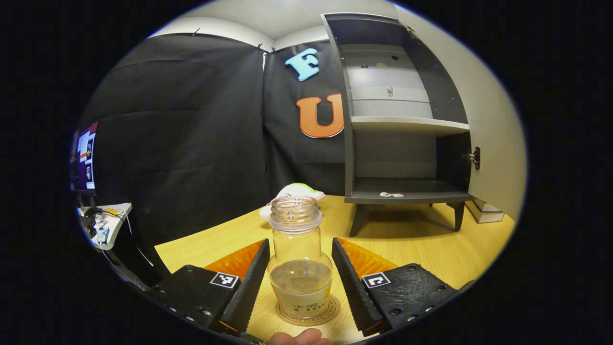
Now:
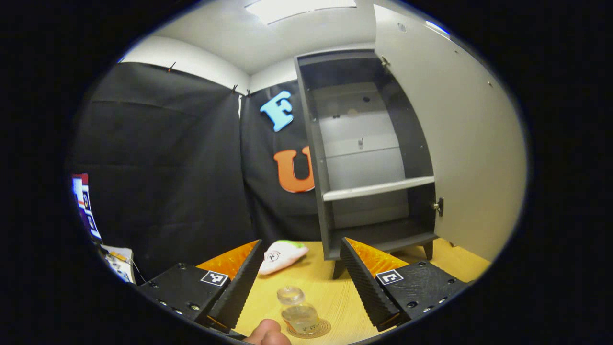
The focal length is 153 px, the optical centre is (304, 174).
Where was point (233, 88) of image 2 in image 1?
[258, 46]
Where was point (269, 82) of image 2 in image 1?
[294, 42]
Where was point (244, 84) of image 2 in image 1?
[269, 45]
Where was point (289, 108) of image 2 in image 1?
[315, 62]
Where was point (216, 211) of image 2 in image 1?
[230, 156]
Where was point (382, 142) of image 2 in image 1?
[412, 95]
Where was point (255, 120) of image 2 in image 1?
[278, 73]
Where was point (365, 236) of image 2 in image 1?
[389, 184]
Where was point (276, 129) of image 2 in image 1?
[300, 79]
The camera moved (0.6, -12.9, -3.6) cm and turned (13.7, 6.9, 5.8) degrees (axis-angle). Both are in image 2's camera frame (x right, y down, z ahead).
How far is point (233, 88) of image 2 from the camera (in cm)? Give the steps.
In image 1: (258, 46)
Lens distortion: too large to triangulate
Depth by eye ≈ 97.5 cm
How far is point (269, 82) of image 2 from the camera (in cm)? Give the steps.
In image 1: (294, 42)
Lens distortion: too large to triangulate
Depth by eye ≈ 141.8 cm
